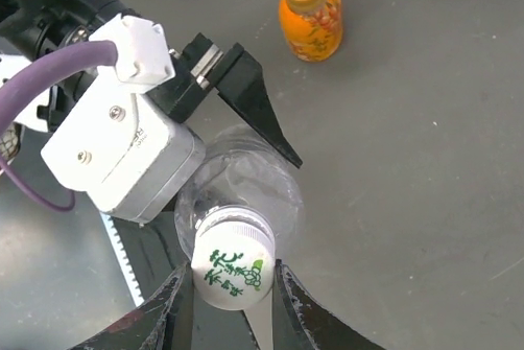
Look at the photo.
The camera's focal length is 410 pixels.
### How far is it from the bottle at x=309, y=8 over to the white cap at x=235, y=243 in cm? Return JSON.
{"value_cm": 32.1}

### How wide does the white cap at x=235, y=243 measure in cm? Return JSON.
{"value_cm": 2.8}

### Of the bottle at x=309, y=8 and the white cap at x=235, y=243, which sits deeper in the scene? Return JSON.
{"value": "bottle"}

